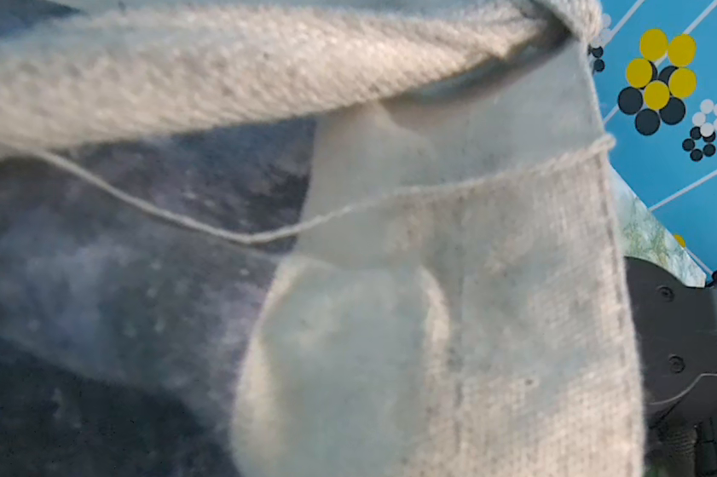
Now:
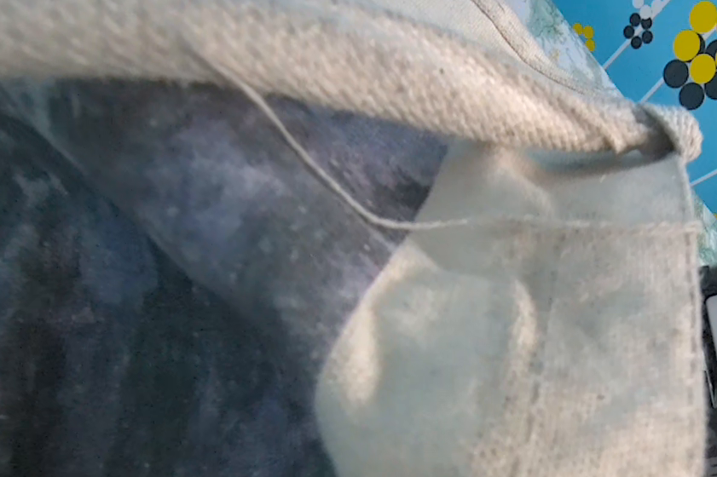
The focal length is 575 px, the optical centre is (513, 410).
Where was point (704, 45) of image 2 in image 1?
[657, 72]
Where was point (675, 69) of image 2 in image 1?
[629, 96]
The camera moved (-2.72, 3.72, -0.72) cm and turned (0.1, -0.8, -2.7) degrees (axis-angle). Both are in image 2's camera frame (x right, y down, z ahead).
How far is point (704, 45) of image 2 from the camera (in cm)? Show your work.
In image 1: (657, 72)
Lens distortion: small, but non-square pixels can throw off triangulation
Estimated depth: about 59.0 cm
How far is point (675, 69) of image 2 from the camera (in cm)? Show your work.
In image 1: (629, 96)
Lens distortion: small, but non-square pixels can throw off triangulation
Estimated depth: about 61.5 cm
